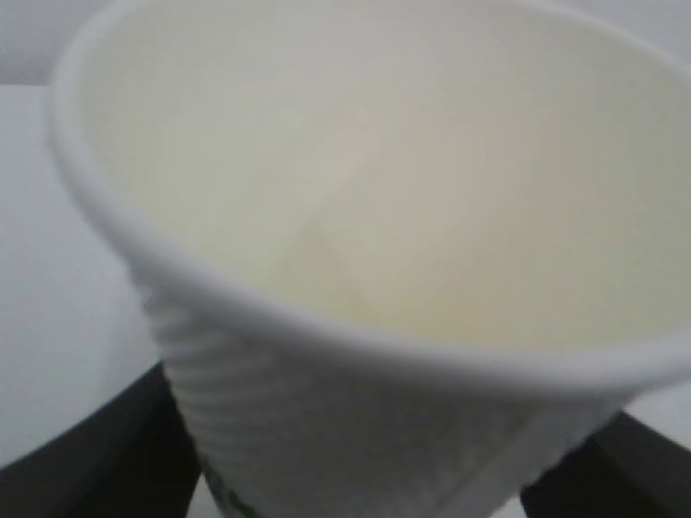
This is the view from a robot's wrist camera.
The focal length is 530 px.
> what is distance of pixel (45,144) to the camera
Tell me briefly.
Maybe 23.4 centimeters.
> camera to pixel (79,309) distance pls
Tell me briefly.
It's roughly 17.0 centimeters from the lens.
> What is the depth value of pixel (105,473)? Tell me briefly.
It's roughly 6.8 centimeters from the lens.
> What's the depth of pixel (18,253) in this frame? Tell me briefly.
18.4 centimeters.
> Camera-to-pixel (54,242) range? Tell me briefly.
The depth is 19.0 centimeters.
> distance camera pixel (24,215)
Tell me briefly.
About 19.8 centimeters.
> Can you tell how far pixel (1,175) is from the camera? Tell me briefly.
I'd estimate 21.3 centimeters.
